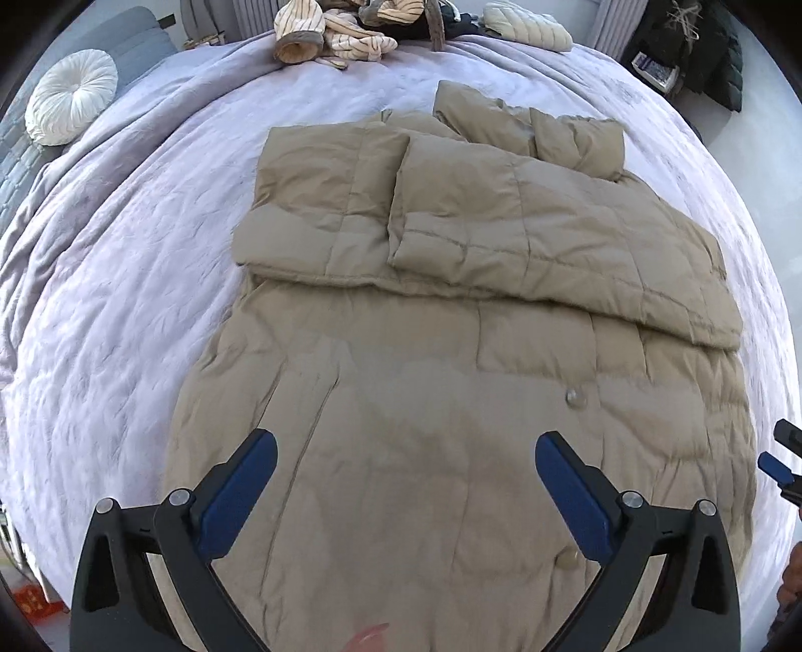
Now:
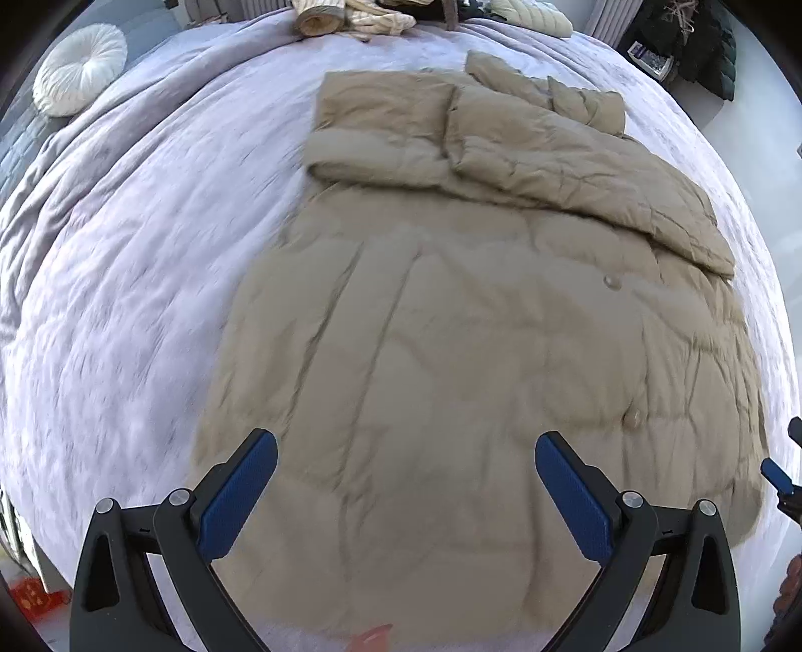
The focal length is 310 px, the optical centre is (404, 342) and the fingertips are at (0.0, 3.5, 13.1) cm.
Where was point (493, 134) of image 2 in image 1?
[446, 205]
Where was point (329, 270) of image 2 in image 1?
[248, 398]
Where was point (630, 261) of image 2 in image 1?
[608, 359]
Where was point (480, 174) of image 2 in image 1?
[421, 267]
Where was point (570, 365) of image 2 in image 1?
[491, 519]
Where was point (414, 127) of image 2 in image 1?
[354, 200]
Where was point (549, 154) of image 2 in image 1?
[517, 224]
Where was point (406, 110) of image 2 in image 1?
[346, 177]
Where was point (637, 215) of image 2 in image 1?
[624, 301]
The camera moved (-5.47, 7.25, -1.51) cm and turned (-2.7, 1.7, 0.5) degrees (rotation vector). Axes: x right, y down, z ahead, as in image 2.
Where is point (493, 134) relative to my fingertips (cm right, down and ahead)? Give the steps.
Same point in image 1: (446, 205)
Lens distortion: too large to triangulate
Depth by eye ≈ 22.0 cm
Right of the camera ≈ 7.9 cm
Down from the camera ≈ -18.3 cm
From the fingertips = (right, down, depth) − fingertips = (7.9, -18.3, 22.0) − (0.0, 3.5, 13.1) = (7.9, -21.8, 8.9) cm
Between the fingers? no
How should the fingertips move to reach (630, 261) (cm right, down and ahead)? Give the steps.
Same point in image 1: (608, 359)
Lens distortion: too large to triangulate
Depth by eye ≈ 20.4 cm
Right of the camera ≈ 19.2 cm
Down from the camera ≈ -6.8 cm
From the fingertips = (right, down, depth) − fingertips = (19.2, -6.8, 20.4) − (0.0, 3.5, 13.1) = (19.2, -10.3, 7.3) cm
Between the fingers? no
